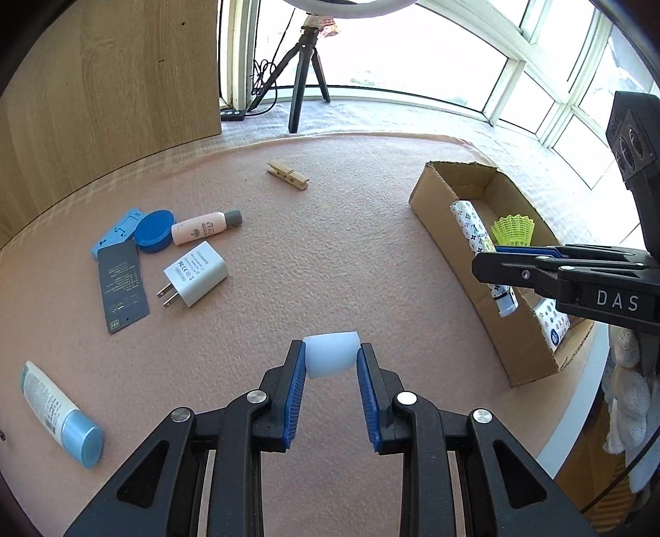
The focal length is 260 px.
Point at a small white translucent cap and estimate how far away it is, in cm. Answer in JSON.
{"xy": [331, 355], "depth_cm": 11.8}
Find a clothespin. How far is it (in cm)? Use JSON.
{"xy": [280, 170], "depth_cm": 28.0}
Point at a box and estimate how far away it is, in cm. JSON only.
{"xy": [528, 358], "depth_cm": 17.5}
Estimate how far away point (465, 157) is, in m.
0.425
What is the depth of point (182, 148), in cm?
30.9
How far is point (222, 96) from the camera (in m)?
0.376
